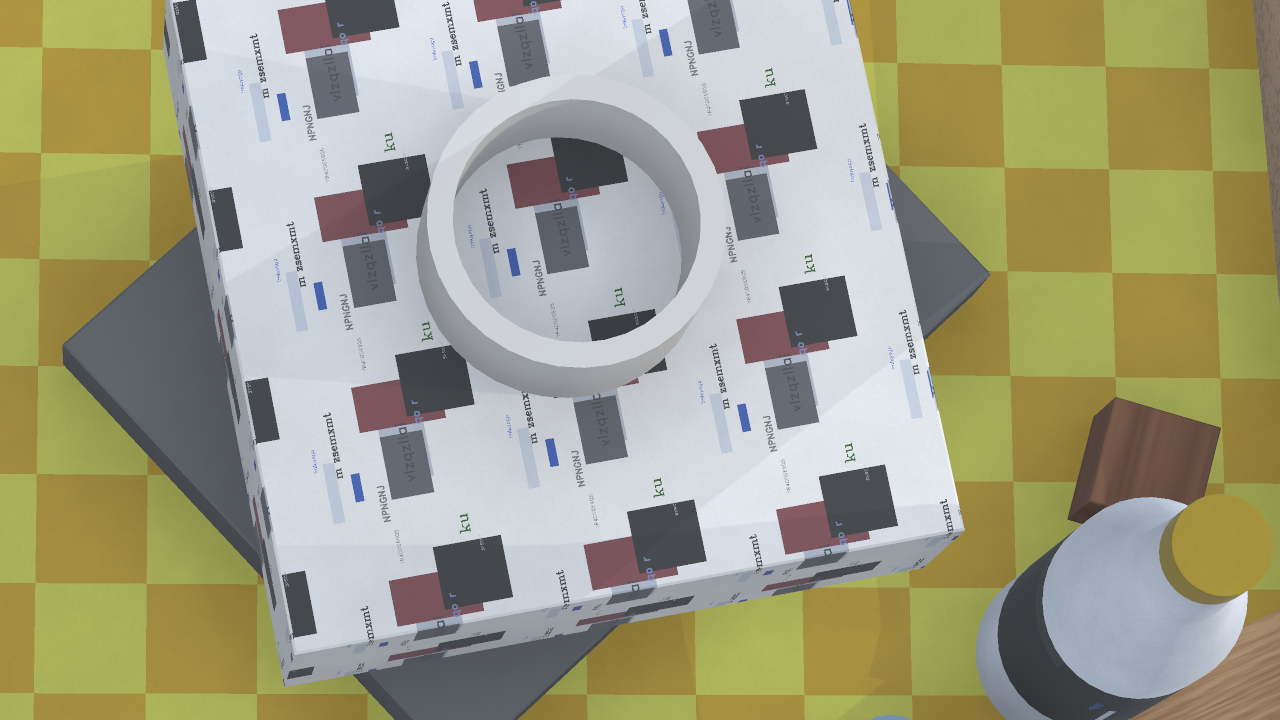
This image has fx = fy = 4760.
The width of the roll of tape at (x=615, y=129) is nine centimetres.
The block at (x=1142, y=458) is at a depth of one hundred fifty-eight centimetres.
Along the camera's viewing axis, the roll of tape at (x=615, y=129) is one hundred forty-eight centimetres out.
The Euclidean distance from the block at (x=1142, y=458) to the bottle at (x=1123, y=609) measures fifteen centimetres.
